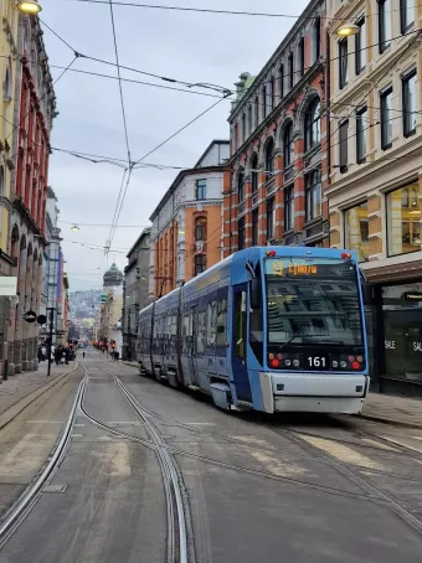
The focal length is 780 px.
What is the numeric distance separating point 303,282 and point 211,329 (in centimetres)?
448

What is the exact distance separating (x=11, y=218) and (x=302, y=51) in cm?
1615

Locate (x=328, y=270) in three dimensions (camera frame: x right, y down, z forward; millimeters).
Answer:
(2273, -237, 15561)

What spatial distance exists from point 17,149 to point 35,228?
11.5 m

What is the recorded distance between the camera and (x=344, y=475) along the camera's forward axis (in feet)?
33.2

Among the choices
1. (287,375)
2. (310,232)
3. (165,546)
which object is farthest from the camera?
(310,232)

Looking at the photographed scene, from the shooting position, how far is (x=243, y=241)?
50.2 meters

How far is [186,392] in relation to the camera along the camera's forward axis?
27.3m

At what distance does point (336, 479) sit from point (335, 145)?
75.2 feet

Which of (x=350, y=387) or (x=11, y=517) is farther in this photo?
(x=350, y=387)

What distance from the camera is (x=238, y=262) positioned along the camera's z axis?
1671 centimetres

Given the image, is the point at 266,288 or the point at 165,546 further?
the point at 266,288

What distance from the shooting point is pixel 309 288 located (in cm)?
1533

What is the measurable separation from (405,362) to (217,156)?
50319 millimetres

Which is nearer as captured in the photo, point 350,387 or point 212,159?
point 350,387

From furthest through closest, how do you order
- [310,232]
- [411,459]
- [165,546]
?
1. [310,232]
2. [411,459]
3. [165,546]

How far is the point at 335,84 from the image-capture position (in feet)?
102

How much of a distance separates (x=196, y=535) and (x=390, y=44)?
22166mm

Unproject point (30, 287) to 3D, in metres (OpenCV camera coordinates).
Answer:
(-11.30, 0.33, 48.08)

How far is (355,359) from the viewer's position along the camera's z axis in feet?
49.9

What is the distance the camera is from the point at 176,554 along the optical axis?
6.37 meters

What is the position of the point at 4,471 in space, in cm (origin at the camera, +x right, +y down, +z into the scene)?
(-262, 239, 989)

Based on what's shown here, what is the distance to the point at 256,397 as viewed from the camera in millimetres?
15418
